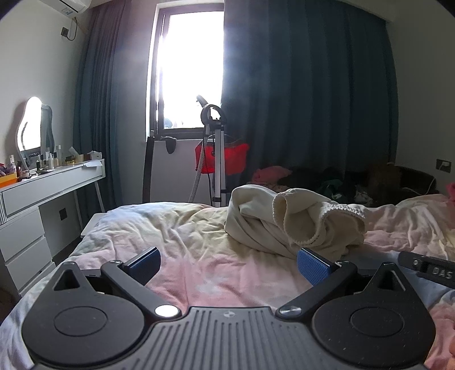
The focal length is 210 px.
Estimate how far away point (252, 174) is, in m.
1.700
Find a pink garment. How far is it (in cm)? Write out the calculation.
Position in the image: (272, 174)
Endpoints: (252, 177), (291, 172)
Apparent size = √((291 − 252)² + (177 − 172)²) = 39 px
True size ≈ 30.6 cm
Distance from the camera = focal length × true size ÷ apparent size = 210 × 30.6 ÷ 39 = 164.8 cm
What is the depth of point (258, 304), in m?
0.330
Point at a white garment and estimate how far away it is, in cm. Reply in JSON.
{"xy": [283, 222], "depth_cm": 45.9}
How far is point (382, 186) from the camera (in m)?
1.369
